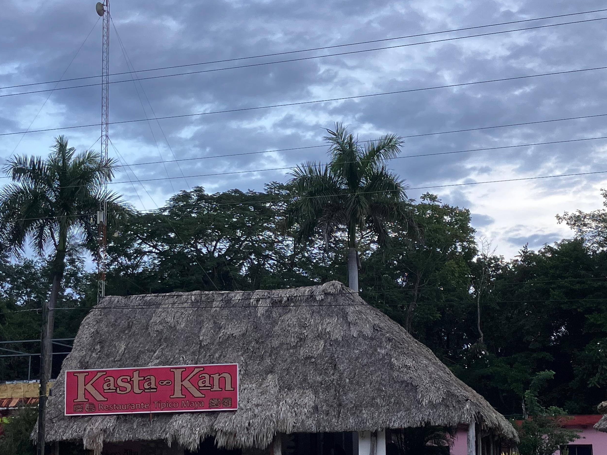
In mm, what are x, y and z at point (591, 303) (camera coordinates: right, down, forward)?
(13868, 3679, 45152)

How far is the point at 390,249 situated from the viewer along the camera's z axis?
151 ft

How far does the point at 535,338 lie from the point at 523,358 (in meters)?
1.15

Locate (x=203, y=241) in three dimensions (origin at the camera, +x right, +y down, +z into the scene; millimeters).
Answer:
(-4753, 654, 45143)

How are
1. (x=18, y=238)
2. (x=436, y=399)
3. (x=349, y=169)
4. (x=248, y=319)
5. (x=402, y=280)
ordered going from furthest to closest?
(x=402, y=280) > (x=18, y=238) > (x=349, y=169) > (x=248, y=319) > (x=436, y=399)

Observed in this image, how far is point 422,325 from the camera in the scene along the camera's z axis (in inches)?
1902

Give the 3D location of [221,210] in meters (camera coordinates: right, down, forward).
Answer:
(-3.96, -0.81, 46.03)

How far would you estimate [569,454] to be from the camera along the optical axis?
3543 cm

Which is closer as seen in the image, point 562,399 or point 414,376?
point 414,376

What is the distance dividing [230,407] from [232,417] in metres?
0.28

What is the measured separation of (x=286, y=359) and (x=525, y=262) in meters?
30.8

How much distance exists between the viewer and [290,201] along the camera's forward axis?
113 feet

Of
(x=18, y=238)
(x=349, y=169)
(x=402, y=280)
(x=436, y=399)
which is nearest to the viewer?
(x=436, y=399)

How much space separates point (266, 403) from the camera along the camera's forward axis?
849 inches

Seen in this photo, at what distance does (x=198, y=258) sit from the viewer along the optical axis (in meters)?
44.8

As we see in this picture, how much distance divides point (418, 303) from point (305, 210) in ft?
55.6

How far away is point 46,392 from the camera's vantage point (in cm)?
2259

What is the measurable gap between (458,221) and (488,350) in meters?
7.91

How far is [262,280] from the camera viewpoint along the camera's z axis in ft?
147

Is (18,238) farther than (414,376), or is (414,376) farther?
(18,238)

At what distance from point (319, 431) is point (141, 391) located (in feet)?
14.3

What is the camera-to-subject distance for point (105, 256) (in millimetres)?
43938

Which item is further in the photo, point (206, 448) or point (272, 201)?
point (272, 201)
